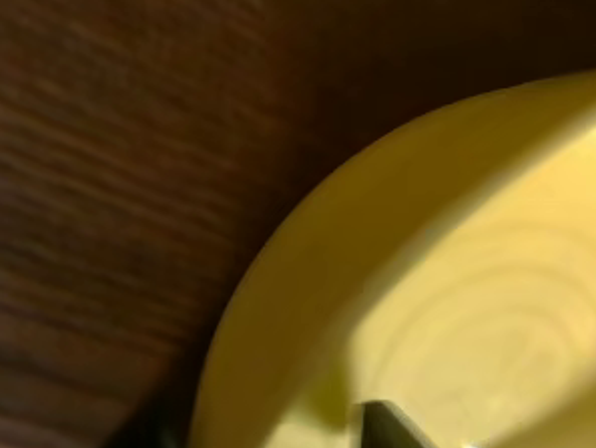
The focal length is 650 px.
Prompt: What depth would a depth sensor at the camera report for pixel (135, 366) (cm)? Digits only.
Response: 9.4

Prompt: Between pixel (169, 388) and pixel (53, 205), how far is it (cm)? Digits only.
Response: 3.2

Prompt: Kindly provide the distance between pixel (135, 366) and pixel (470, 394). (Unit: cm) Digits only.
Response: 5.2

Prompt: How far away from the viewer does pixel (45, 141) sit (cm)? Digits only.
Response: 8.3

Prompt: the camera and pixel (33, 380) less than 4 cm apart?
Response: Nope.

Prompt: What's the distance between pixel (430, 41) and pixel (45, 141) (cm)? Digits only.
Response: 5.4

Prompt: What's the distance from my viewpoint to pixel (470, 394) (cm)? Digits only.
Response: 10.5

